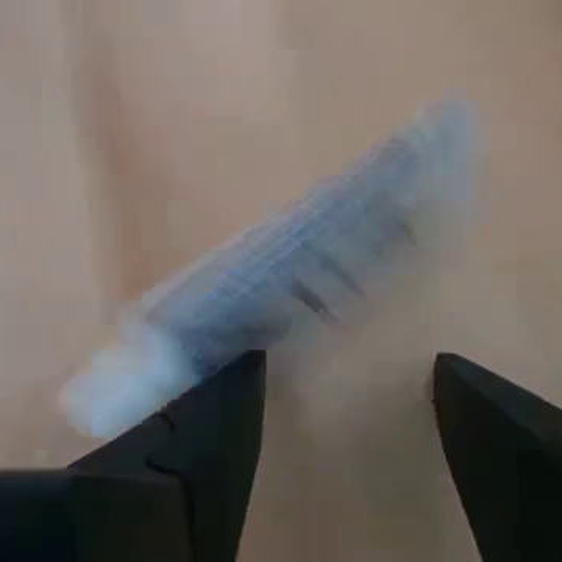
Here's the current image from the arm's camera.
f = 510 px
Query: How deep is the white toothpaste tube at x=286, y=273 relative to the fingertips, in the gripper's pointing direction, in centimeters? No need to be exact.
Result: Approx. 2cm
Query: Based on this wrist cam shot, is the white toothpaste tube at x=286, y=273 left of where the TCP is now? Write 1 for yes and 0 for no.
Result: 1
